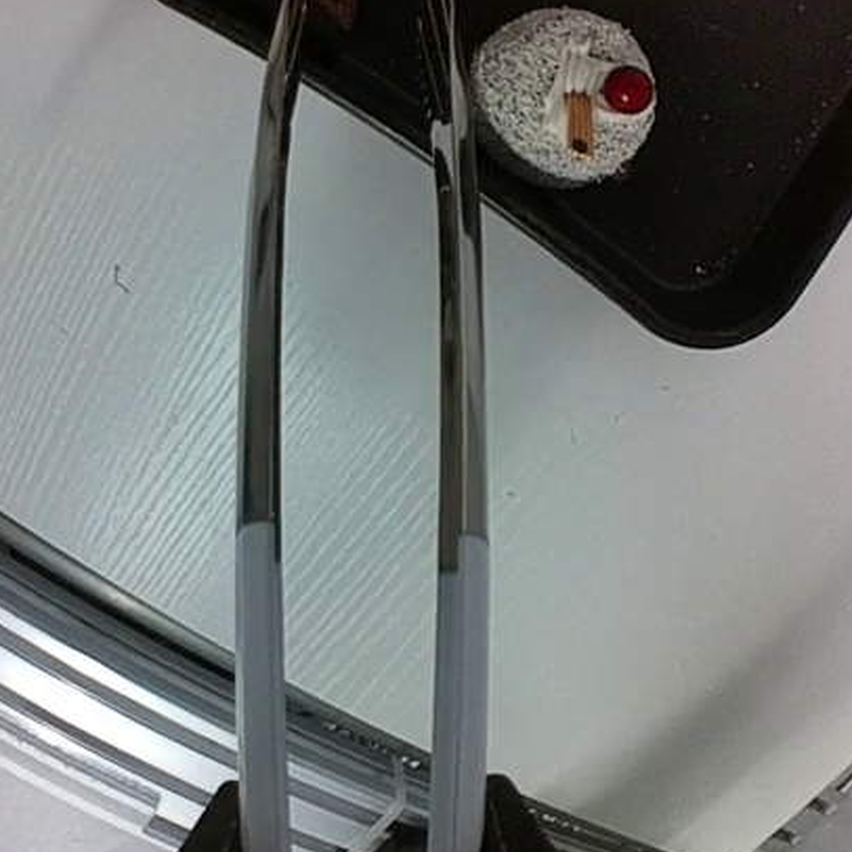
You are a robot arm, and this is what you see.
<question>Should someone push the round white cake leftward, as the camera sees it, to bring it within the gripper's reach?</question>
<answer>yes</answer>
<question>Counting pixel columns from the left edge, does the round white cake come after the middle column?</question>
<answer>yes</answer>
